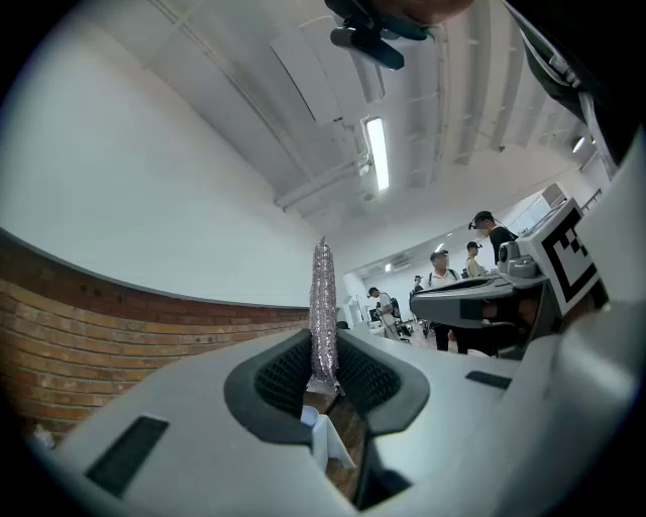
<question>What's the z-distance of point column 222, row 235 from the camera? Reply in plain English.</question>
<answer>Approximately 1.03 m.</answer>
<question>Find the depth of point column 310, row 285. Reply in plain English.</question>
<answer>The depth is 2.22 m.</answer>
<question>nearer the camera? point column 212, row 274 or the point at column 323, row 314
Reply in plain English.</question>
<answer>the point at column 323, row 314</answer>
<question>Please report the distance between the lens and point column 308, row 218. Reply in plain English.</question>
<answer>It's roughly 3.15 m from the lens.</answer>
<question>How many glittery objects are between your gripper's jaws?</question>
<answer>Just one.</answer>
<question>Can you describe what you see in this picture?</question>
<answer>A sparkly, silvery-pink pouch-like object stands between the dark pads of my gripper, in a white room with a brick lower wall and several people in the background on the right.</answer>
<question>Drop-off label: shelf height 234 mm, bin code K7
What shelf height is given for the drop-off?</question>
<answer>The shelf height given is 234 mm.</answer>
